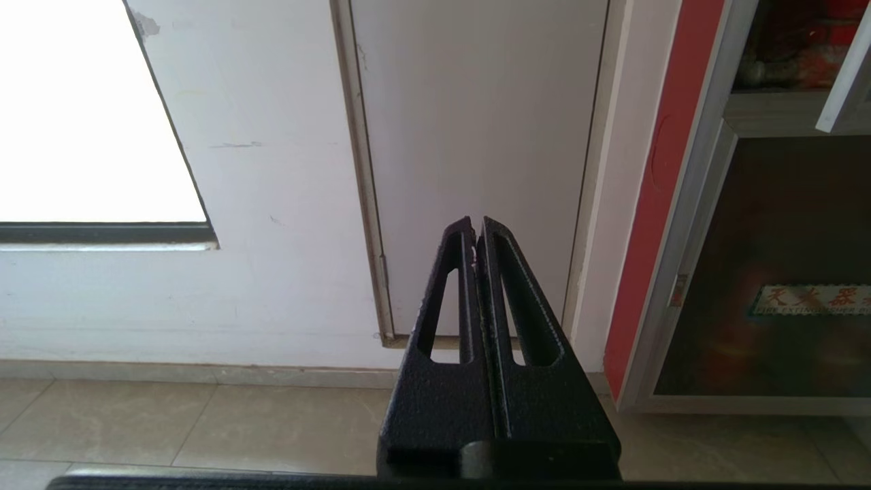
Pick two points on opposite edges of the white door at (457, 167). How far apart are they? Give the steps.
True span ≈ 50.5 cm
Edges: (371, 167), (583, 167)
Span in pixels = 583 - 371 = 212 px
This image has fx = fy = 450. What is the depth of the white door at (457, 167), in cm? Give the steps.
Depth = focal length * true span / span in pixels = 450 * 50.5 / 212 = 107.2 cm
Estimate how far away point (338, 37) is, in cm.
91.7
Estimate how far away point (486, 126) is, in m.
1.011
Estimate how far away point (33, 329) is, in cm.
150.4
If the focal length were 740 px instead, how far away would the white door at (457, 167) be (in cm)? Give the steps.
Depth = focal length * true span / span in pixels = 740 * 50.5 / 212 = 176.3 cm
